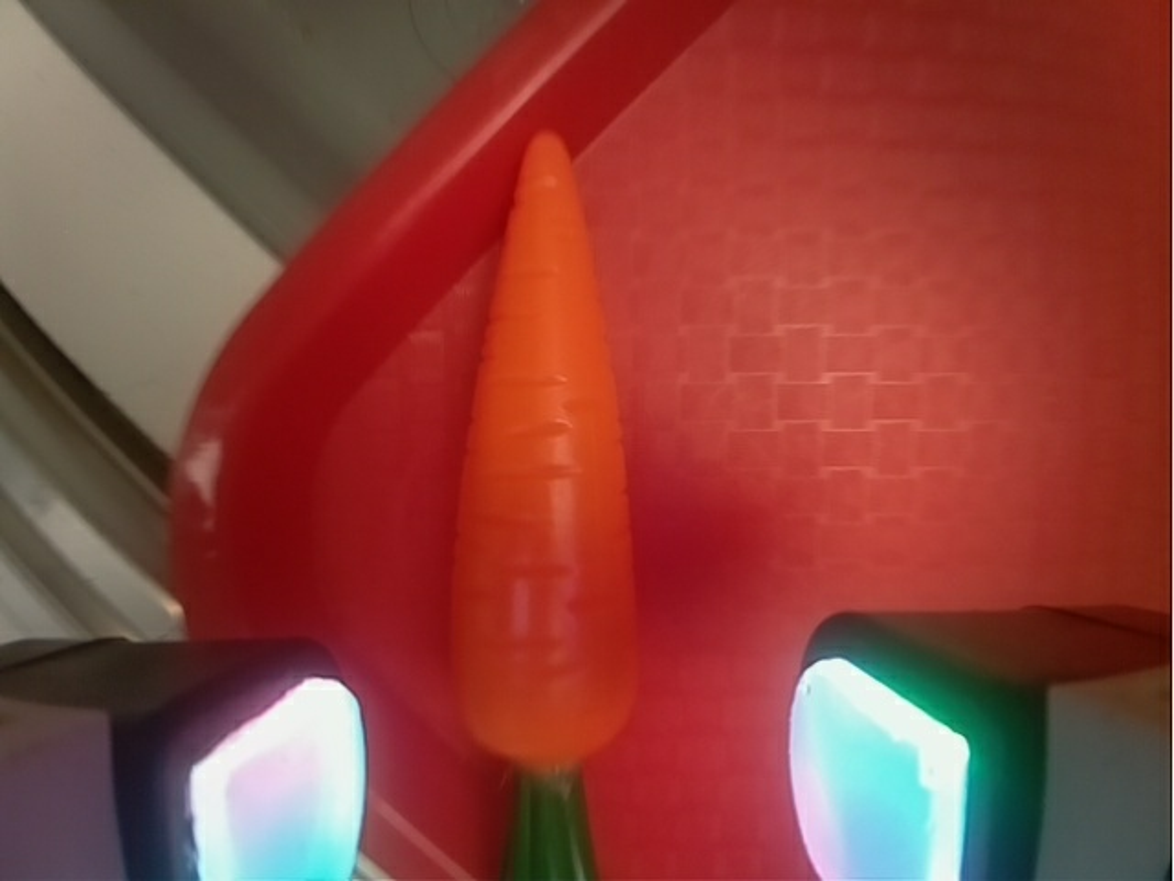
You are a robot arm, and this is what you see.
**Question:** What's the overall length of the carrot, in millimetres?
**Answer:** Approximately 104 millimetres.

**Question:** How far off is the carrot from whoever took this picture, in millimetres?
**Answer:** Roughly 91 millimetres from the viewpoint.

**Question:** Could a parallel gripper set to 13 millimetres close around the carrot? True or false?
**Answer:** false

